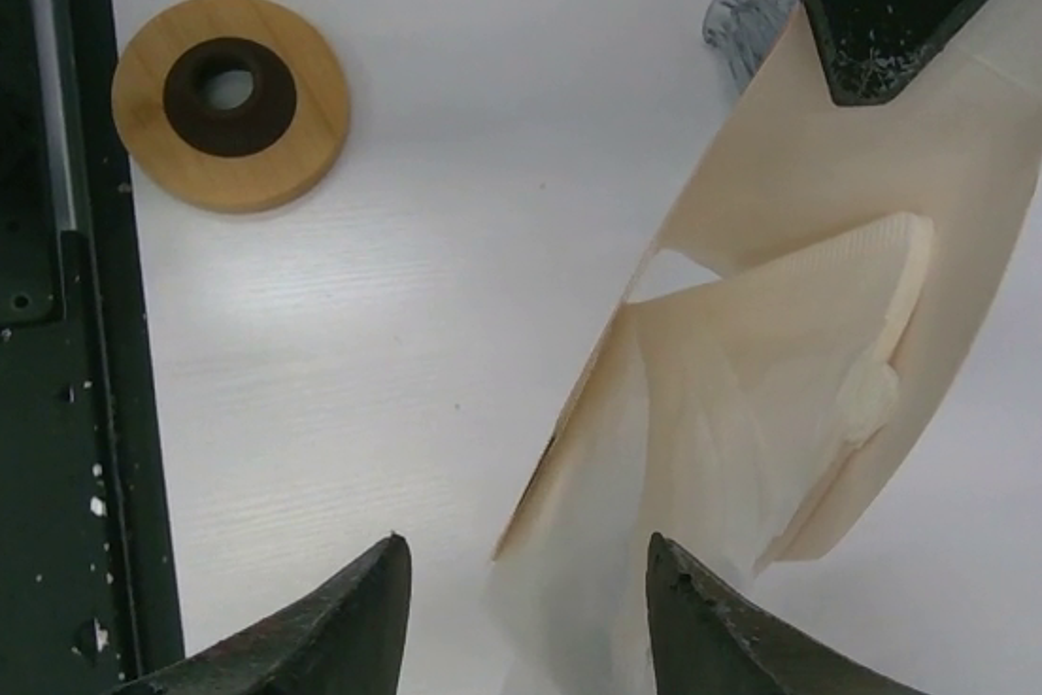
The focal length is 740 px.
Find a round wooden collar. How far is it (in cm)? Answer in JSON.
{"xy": [252, 155], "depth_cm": 38.8}
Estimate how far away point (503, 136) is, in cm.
41.5
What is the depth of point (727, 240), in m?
0.212
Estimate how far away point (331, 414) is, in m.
0.387
